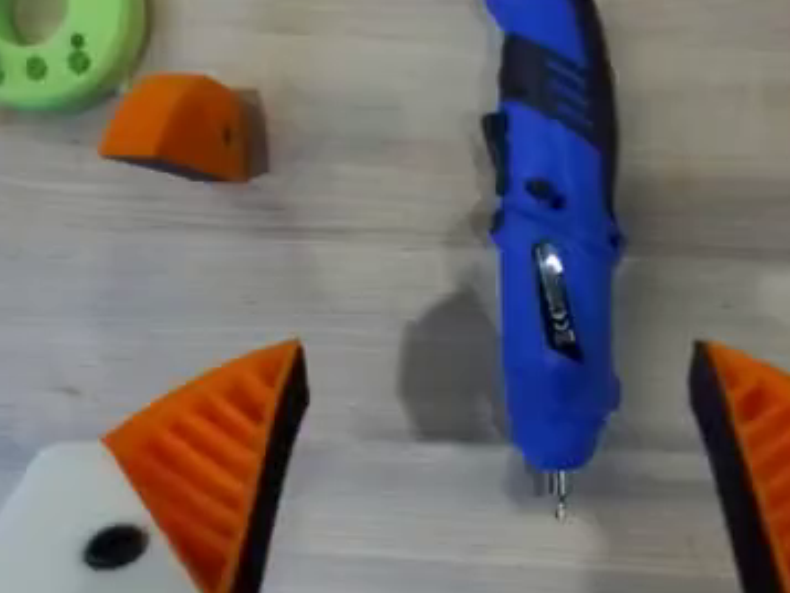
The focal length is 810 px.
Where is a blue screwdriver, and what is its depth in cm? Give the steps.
Location: (554, 127)
Opposite edges: (498, 248), (622, 241)
Size in pixels = √((622 - 498)² + (248 - 241)²) = 124 px
Actual size ≈ 5.1 cm
Distance = focal length × actual size / size in pixels = 810 × 5.1 / 124 = 33.3 cm
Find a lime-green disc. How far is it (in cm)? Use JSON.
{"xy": [47, 76], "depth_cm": 34.3}
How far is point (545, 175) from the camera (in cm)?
32.1
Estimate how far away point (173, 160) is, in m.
0.292
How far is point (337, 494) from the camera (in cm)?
37.7
